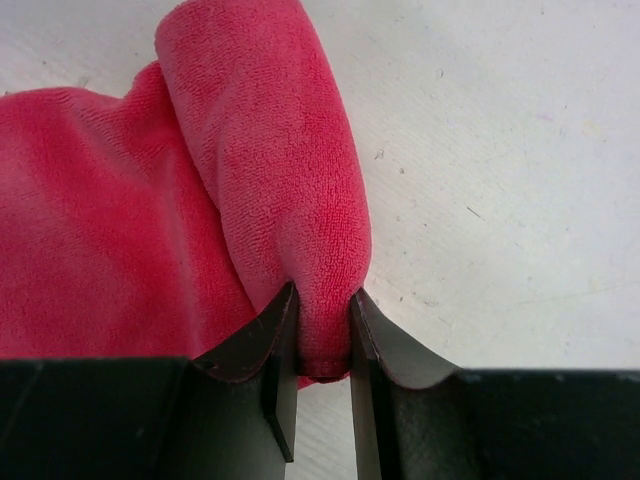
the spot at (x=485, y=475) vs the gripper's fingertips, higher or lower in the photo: lower
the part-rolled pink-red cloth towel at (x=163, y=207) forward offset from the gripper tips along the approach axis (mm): 38
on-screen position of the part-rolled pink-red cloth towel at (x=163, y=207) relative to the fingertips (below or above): above
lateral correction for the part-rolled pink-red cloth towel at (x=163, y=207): left
